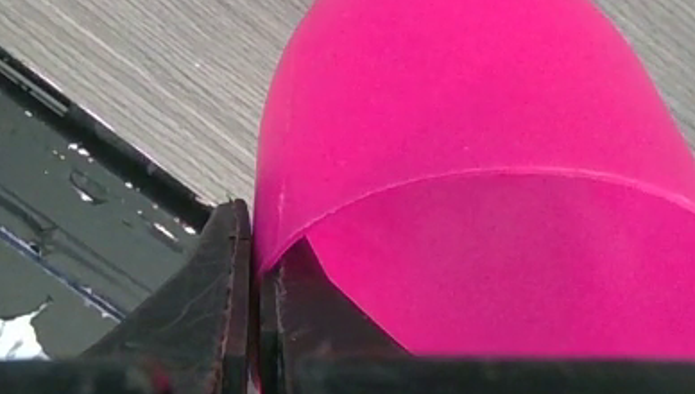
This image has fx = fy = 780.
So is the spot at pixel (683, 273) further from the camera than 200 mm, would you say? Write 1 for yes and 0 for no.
0
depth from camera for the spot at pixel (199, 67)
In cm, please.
~30.3 cm
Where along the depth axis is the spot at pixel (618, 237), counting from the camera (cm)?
~15.2 cm
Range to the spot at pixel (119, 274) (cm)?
~34.5 cm
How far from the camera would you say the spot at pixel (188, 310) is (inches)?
~3.6 in
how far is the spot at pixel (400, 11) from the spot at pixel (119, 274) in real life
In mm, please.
~252 mm
